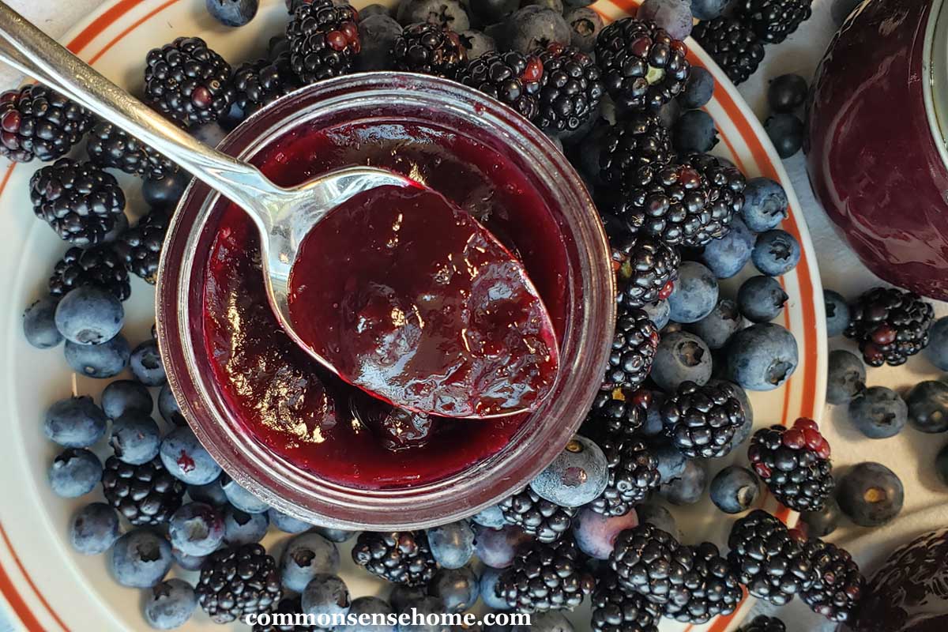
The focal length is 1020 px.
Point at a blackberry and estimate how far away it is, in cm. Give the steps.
Location: (670, 208)
Edges: (619, 197), (715, 218)
Apparent size = sqrt((715 - 619)**2 + (218 - 197)**2) = 98 px
Actual size ~ 1.9 cm
Distance = focal length * actual size / apparent size = 1020 * 1.9 / 98 = 19.8 cm
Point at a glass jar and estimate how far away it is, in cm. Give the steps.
Location: (574, 327)
Edges: (226, 467), (559, 152)
Apparent size = sqrt((559 - 226)**2 + (467 - 152)**2) = 458 px
Actual size ~ 8.4 cm
Distance = focal length * actual size / apparent size = 1020 * 8.4 / 458 = 18.7 cm
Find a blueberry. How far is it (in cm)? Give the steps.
Location: (573, 475)
Edges: (541, 498), (603, 454)
Apparent size = sqrt((603 - 541)**2 + (498 - 454)**2) = 76 px
Actual size ~ 1.5 cm
Distance = focal length * actual size / apparent size = 1020 * 1.5 / 76 = 20.1 cm
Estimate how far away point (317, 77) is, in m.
0.19
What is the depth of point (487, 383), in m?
0.18
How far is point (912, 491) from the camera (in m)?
0.25
